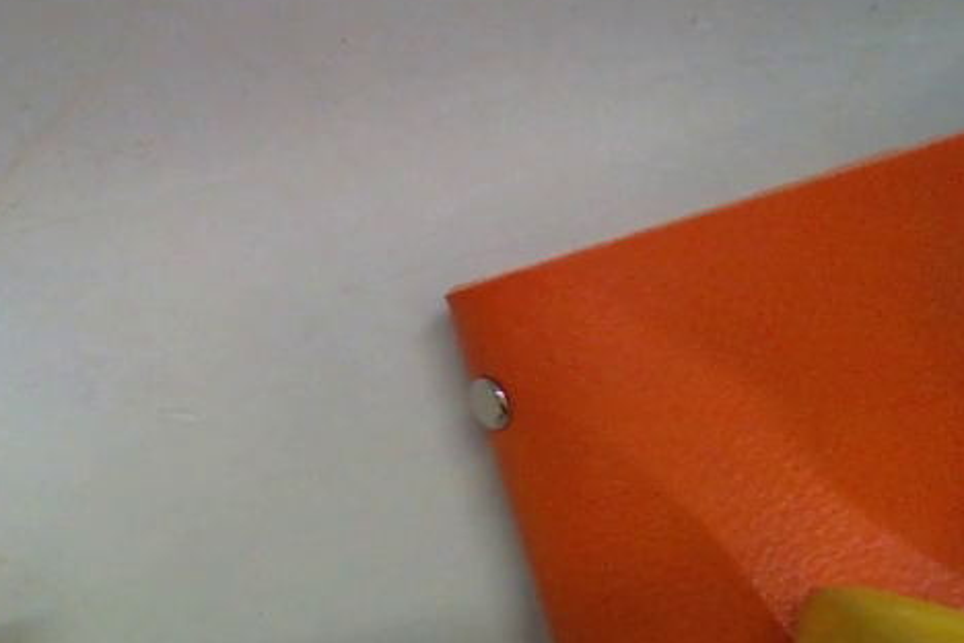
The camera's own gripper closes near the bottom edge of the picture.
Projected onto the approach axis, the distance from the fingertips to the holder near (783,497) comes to 8 millimeters.
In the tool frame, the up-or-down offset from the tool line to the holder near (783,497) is 13 millimeters up.
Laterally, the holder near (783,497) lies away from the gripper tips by 47 millimeters right.
